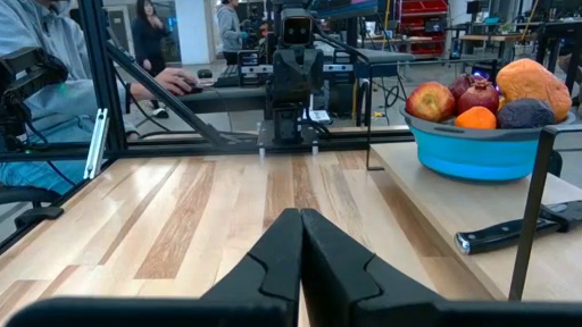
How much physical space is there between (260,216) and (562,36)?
379.0cm

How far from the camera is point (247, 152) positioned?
0.756 metres

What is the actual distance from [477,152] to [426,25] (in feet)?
13.131

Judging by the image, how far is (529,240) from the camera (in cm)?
26.5

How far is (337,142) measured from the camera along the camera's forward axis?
0.756 metres

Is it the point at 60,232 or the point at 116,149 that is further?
the point at 116,149

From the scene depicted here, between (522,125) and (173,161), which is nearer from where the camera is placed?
(522,125)

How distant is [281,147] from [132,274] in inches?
16.27

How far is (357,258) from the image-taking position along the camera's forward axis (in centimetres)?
7.4

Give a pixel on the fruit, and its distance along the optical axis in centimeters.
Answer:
(479, 99), 48.9 centimeters

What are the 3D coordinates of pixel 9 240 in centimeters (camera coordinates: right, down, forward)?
(-36.2, 9.9, 44.8)

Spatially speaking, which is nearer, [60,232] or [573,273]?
[573,273]

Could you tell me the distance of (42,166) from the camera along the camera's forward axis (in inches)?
29.89

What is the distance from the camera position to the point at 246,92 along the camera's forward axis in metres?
1.099

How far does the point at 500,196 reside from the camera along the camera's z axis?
0.448 m

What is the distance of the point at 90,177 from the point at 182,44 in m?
3.782

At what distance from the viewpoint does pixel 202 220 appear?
0.493m

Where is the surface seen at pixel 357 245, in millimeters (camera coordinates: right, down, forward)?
(14, 18, 80)
